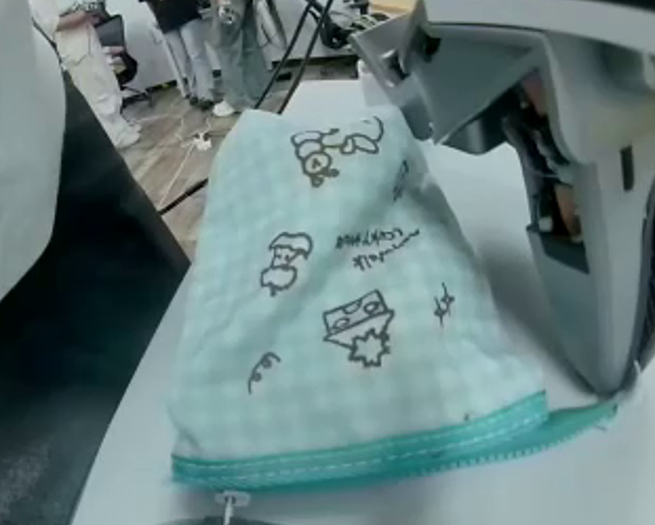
Question: Can you tell how far the spot at pixel (512, 439) is from the camera?
Answer: I'd estimate 3.5 in.

Question: Can you tell how far the mint-green checked pouch located at (344, 304) is from the camera?
Answer: I'd estimate 4.5 in.

Question: Can you tell how far the spot at pixel (22, 448) is from the camera?
Answer: I'd estimate 2.6 in.

Question: Can you tell how far the spot at pixel (361, 178) is from the camera?
Answer: I'd estimate 4.8 in.

